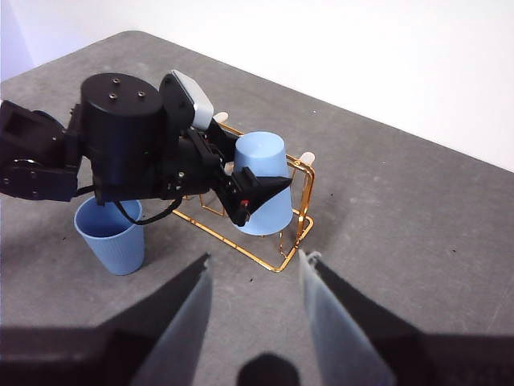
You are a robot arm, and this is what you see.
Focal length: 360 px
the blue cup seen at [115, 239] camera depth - 45 cm
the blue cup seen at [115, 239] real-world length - 12 cm
